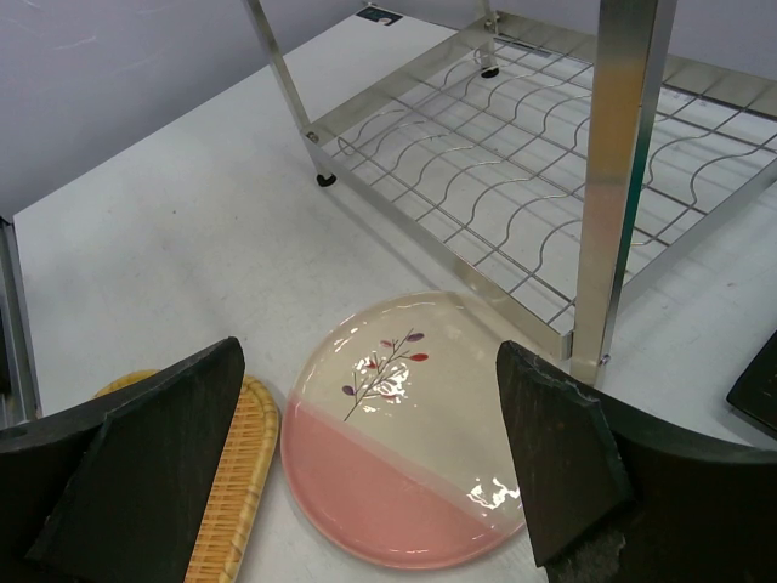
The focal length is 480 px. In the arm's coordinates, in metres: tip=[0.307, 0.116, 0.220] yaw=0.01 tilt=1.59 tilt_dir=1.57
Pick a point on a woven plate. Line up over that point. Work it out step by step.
Woven plate: pixel (247, 456)
Spot straight below the gripper: (455, 526)
Offset right in the picture ≈ -0.149 m
Offset up in the picture ≈ 0.055 m
Picture right, in the arm's axes = (cos(yaw), sin(yaw)) = (cos(0.01), sin(0.01)) = (1.000, 0.010)
Picture up, in the arm's axes = (-sin(yaw), cos(yaw)) = (-0.010, 1.000)
Move = offset right × picture right + offset up × picture up = -0.149 × (1.000, 0.010) + 0.055 × (-0.010, 1.000) = (-0.150, 0.054) m
Target = tip + move = (0.307, 0.116) + (-0.150, 0.054) = (0.157, 0.170) m
Distance to move = √((-0.150)² + 0.054²) = 0.159 m
Lined up already (within 0.02 m)? 0.159 ≥ 0.02, so no
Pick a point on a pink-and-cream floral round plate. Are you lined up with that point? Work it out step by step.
Pink-and-cream floral round plate: pixel (397, 462)
Spot straight below the gripper: (455, 526)
Offset right in the picture ≈ -0.037 m
Offset up in the picture ≈ 0.044 m
Picture right, in the arm's axes = (cos(yaw), sin(yaw)) = (cos(0.01), sin(0.01)) = (1.000, 0.010)
Picture up, in the arm's axes = (-sin(yaw), cos(yaw)) = (-0.010, 1.000)
Move = offset right × picture right + offset up × picture up = -0.037 × (1.000, 0.010) + 0.044 × (-0.010, 1.000) = (-0.037, 0.044) m
Target = tip + move = (0.307, 0.116) + (-0.037, 0.044) = (0.270, 0.160) m
Distance to move = √((-0.037)² + 0.044²) = 0.057 m
Lined up (within 0.02 m)? 0.057 ≥ 0.02, so no
